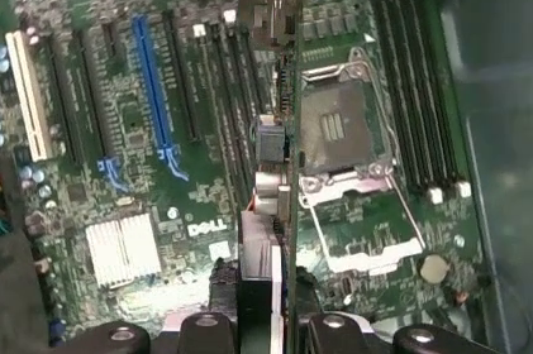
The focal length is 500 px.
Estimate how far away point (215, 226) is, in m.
0.345
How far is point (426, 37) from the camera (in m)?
0.347
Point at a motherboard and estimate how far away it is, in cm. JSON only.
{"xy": [127, 82], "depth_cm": 34.0}
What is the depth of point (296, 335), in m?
0.115
